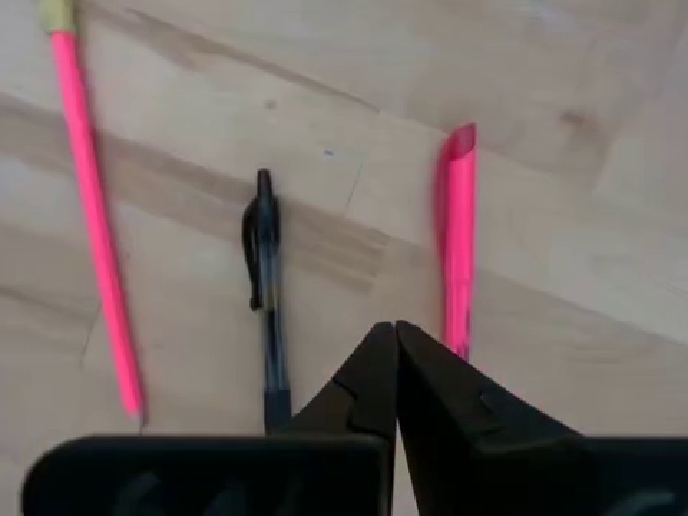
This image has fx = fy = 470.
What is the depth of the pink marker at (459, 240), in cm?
18.3
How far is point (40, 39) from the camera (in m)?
0.171
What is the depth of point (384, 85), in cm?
18.5
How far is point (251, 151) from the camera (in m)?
0.182
